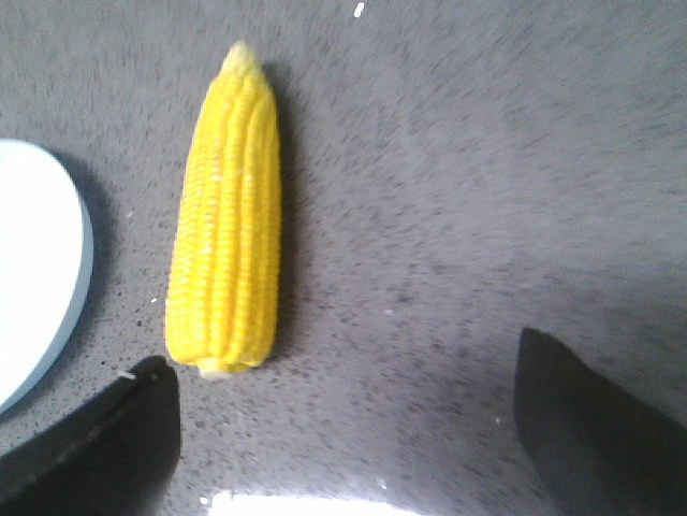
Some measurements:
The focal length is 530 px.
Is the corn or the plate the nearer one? corn
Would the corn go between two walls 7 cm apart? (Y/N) Y
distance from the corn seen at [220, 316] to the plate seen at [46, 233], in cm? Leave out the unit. 16.7
